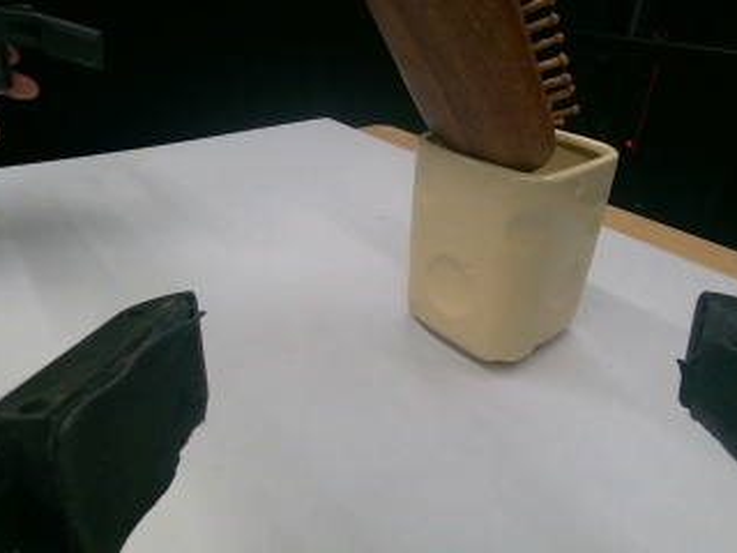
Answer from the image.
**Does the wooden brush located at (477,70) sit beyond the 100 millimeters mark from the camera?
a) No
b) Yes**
b

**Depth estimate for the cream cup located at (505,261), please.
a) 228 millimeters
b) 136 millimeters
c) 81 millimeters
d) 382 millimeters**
a

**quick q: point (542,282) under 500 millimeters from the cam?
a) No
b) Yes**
b

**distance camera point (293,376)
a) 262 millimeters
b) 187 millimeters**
a

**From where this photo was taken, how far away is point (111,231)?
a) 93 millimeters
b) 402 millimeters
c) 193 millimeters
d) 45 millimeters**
b

